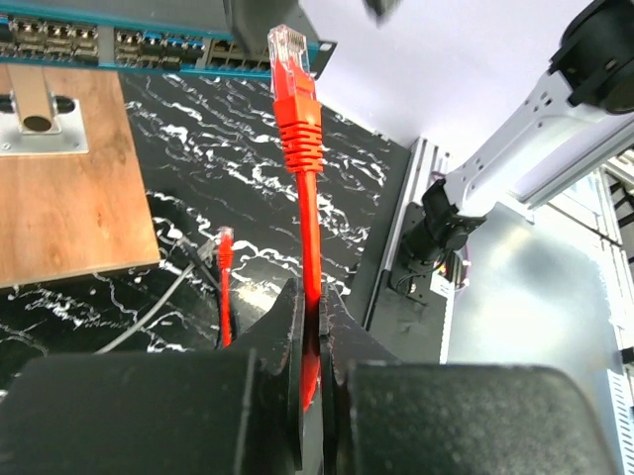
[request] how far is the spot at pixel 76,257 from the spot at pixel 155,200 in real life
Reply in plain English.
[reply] roughly 12.9 centimeters
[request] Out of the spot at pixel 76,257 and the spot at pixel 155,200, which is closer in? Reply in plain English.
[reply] Going with the spot at pixel 76,257.
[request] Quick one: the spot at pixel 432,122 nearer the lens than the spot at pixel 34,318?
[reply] No.
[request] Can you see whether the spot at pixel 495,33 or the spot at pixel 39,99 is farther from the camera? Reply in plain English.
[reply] That would be the spot at pixel 495,33.
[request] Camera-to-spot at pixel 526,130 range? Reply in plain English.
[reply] Somewhere near 42.5 centimeters.
